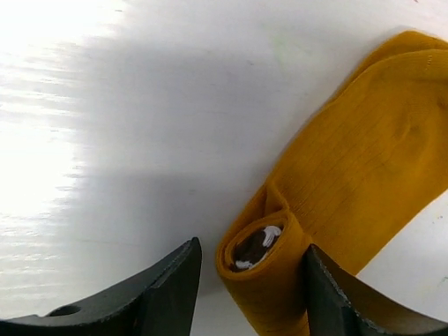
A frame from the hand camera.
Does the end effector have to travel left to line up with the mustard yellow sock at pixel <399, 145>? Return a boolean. false
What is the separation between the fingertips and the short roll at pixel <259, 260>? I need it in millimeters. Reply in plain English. Distance from the claw tips to the short roll at pixel <259, 260> is estimated at 15 mm.
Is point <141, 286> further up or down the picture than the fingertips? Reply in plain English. Point <141, 286> is further down in the picture.
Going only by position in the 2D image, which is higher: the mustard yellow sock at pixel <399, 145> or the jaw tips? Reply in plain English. In the 2D image, the mustard yellow sock at pixel <399, 145> appears higher than the jaw tips.
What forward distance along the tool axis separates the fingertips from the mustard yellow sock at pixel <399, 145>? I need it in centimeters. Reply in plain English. In the gripper's forward direction, the gap from the tips to the mustard yellow sock at pixel <399, 145> measures 4.7 cm.
